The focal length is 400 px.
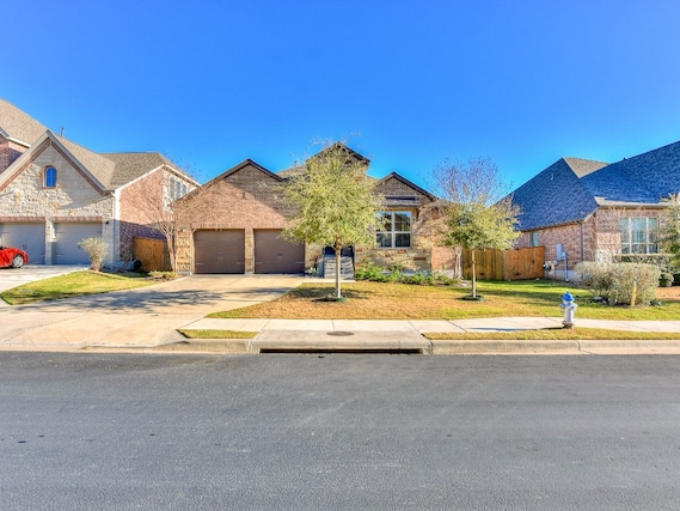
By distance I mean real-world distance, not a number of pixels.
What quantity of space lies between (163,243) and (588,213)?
2339 centimetres

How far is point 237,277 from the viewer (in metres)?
20.0

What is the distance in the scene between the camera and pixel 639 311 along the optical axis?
1235 centimetres

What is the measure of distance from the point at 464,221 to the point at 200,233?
13.8m

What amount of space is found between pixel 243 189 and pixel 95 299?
9878mm

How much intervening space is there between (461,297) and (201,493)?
493 inches

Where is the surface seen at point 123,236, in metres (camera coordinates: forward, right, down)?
(22.06, -12.24, -1.09)

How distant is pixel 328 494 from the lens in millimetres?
3042

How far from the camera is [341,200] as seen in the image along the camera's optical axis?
12.2m

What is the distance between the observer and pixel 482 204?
14431mm

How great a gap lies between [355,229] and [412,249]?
8758mm

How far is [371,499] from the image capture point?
301cm

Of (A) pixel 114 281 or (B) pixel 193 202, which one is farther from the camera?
(B) pixel 193 202

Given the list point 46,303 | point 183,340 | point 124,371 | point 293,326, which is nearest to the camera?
point 124,371

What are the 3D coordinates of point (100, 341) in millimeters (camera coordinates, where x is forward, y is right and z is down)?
(8137, -4998, 1796)

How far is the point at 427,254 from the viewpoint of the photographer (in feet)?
67.3

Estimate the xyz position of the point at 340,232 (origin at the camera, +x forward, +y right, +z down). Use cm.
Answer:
(1224, -1, -70)

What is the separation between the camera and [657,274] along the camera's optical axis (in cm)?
1395

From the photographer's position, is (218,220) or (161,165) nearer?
(218,220)

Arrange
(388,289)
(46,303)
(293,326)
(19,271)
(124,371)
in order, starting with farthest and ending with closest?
(19,271) → (388,289) → (46,303) → (293,326) → (124,371)

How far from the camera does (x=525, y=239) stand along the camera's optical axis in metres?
27.6

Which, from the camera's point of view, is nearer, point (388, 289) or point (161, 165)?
point (388, 289)

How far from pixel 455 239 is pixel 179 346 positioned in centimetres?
999
